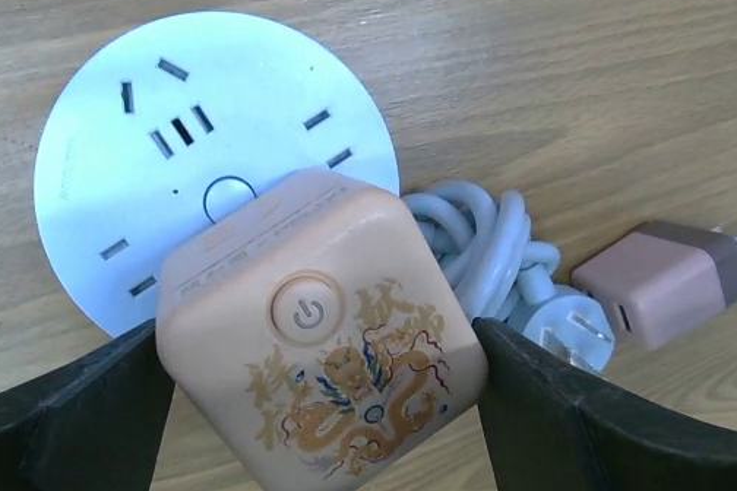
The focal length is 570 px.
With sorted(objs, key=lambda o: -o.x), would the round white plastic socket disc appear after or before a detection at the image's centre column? after
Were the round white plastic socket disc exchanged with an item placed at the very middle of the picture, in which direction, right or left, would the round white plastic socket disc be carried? right
